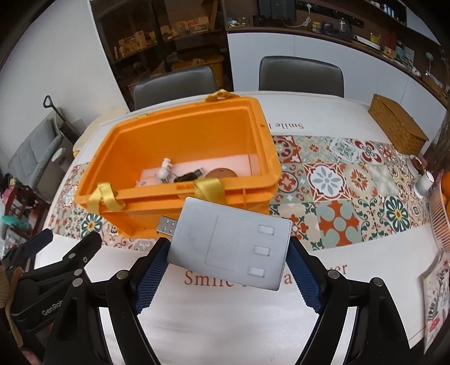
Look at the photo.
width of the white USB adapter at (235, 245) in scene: 4.6 cm.
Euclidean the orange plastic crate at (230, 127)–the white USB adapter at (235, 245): 25.2 cm.
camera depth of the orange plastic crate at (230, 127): 30.3 cm.
